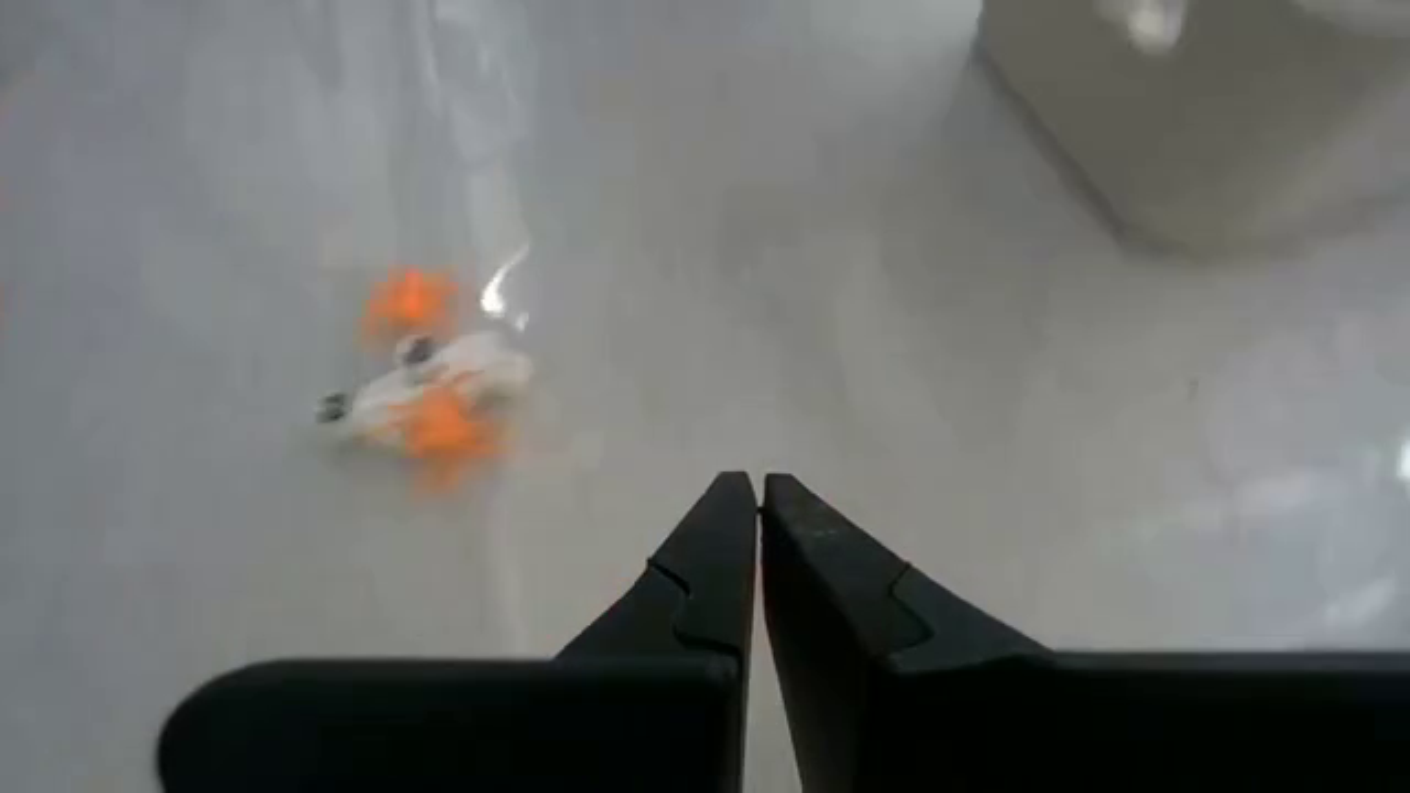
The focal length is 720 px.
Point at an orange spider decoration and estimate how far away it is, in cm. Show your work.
Location: (413, 298)
Edge pixels: (369, 302), (452, 302)
Size in pixels = 452 − 369 = 83 px
Physical size ≈ 2.5 cm
Distance = focal length × physical size ÷ size in pixels = 720 × 2.5 ÷ 83 = 21.7 cm
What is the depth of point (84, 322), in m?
0.213
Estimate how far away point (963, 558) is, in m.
0.171
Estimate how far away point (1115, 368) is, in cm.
19.5
